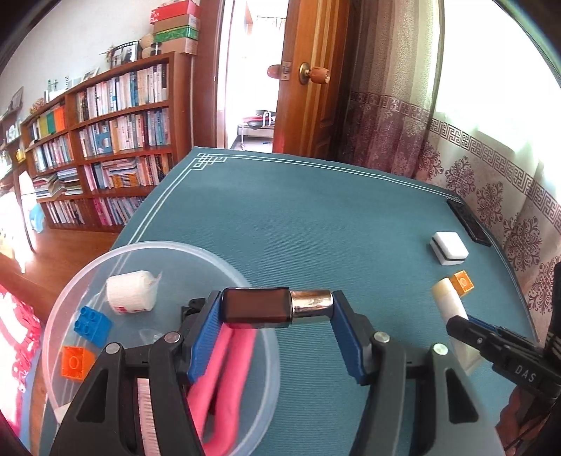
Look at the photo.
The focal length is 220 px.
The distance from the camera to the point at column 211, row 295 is 10.9 centimetres.
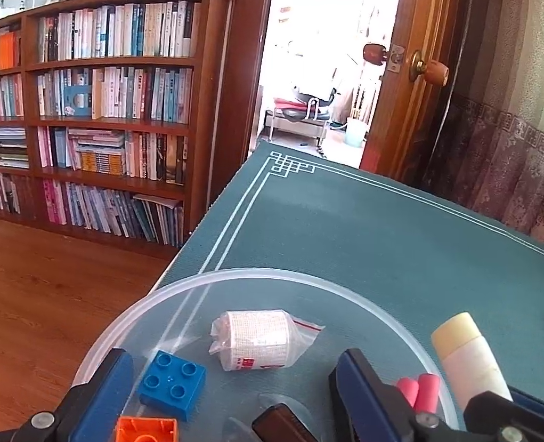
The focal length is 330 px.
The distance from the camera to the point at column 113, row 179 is 122.8 centimetres.
